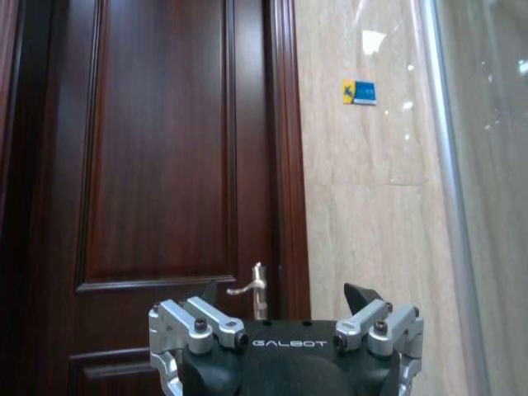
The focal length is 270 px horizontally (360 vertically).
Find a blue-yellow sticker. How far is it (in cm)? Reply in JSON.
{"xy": [358, 92], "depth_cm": 90.0}
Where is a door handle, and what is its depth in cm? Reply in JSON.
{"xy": [259, 285], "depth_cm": 81.3}
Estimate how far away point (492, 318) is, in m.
0.792
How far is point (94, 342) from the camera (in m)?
0.719
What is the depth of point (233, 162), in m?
0.876
